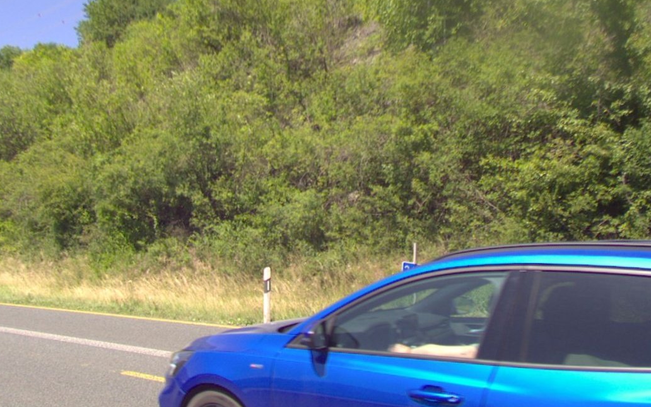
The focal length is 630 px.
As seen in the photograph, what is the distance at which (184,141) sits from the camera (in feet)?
64.1

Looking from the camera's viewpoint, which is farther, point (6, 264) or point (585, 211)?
point (6, 264)

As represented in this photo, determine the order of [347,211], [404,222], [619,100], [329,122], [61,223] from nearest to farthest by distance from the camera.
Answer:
[619,100] < [404,222] < [347,211] < [329,122] < [61,223]

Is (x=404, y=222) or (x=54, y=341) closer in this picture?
(x=54, y=341)

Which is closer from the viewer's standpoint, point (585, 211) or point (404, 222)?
point (585, 211)

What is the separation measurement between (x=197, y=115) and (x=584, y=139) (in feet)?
31.7

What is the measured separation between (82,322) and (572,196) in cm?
971

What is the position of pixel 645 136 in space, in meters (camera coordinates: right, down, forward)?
(5.28, -1.06, 11.35)

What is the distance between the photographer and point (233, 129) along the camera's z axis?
18.3 meters

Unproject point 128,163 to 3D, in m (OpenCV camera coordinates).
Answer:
(-5.61, -1.12, 17.44)

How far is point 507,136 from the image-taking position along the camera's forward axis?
45.3ft

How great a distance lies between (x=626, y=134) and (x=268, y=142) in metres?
8.70

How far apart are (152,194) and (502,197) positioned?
401 inches

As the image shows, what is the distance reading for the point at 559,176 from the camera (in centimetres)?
1210

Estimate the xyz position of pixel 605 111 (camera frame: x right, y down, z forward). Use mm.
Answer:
(4884, -1564, 11968)

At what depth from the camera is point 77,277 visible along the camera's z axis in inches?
716

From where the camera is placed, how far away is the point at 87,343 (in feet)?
30.7

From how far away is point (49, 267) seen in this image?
20278mm

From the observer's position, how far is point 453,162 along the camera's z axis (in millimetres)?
13757

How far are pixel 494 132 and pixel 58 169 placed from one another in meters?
15.2

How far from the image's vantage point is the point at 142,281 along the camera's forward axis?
17.0m

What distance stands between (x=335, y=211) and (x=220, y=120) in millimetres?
4902

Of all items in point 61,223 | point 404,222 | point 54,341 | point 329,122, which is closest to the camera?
point 54,341
